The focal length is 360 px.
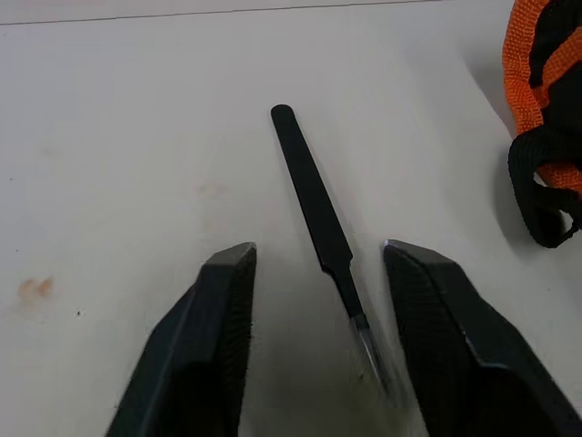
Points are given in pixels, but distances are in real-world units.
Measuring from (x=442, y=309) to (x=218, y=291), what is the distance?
42 mm

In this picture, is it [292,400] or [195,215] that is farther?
[195,215]

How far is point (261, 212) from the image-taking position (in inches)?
4.43

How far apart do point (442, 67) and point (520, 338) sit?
0.124 meters

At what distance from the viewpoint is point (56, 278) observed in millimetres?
102

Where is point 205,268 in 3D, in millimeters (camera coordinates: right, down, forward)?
(-18, 10, 75)

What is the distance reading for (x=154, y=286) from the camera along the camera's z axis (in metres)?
0.100

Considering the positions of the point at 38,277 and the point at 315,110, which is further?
the point at 315,110

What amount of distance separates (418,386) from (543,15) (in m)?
0.139

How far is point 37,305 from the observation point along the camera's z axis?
0.098 m

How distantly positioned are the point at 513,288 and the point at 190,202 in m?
0.099

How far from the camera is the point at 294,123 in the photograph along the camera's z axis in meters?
0.129

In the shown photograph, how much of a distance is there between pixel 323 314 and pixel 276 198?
0.040 metres

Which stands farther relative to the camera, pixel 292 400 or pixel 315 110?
pixel 315 110

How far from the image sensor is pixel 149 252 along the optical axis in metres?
0.105

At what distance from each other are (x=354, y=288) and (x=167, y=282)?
0.052 meters

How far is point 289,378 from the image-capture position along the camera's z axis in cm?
8.6

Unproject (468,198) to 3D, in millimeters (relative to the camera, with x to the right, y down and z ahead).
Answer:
(57, -6, 115)

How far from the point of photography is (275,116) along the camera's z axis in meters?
0.131

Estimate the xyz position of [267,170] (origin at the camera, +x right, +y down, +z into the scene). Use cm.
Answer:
(-0.8, -1.6, 12.1)

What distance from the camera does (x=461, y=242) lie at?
4.20 inches
